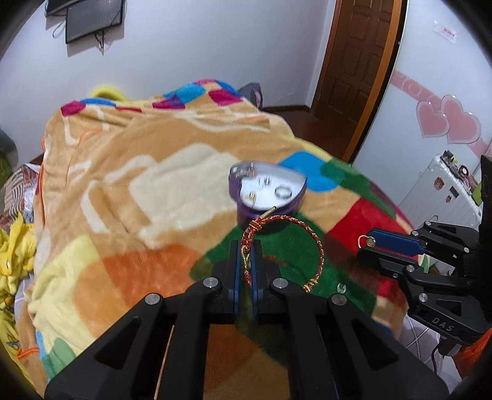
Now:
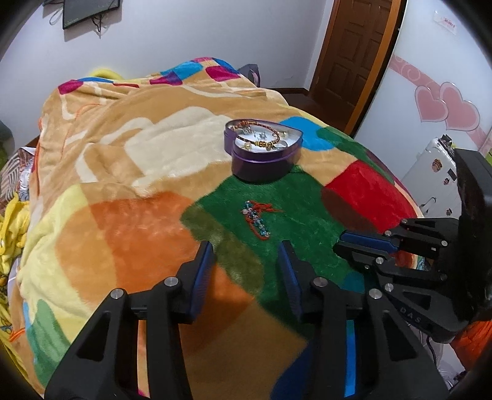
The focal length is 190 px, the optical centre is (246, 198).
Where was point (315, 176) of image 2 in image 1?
[319, 223]
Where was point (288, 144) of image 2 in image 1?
[293, 191]
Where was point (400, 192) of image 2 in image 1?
[401, 226]
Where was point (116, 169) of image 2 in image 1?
[123, 213]
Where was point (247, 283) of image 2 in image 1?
[253, 334]
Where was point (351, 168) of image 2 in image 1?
[353, 209]
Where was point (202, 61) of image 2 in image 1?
[205, 83]
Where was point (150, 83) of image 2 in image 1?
[153, 107]
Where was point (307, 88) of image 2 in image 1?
[309, 105]
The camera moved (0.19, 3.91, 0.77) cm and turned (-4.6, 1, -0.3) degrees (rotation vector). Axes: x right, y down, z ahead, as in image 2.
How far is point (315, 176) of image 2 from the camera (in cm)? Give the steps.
Same point in image 1: (319, 223)
Lens distortion: too large to triangulate
Estimated depth: about 21.5 cm
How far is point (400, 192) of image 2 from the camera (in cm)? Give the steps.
Same point in image 1: (401, 226)
Lens distortion: too large to triangulate
Estimated depth: about 23.8 cm
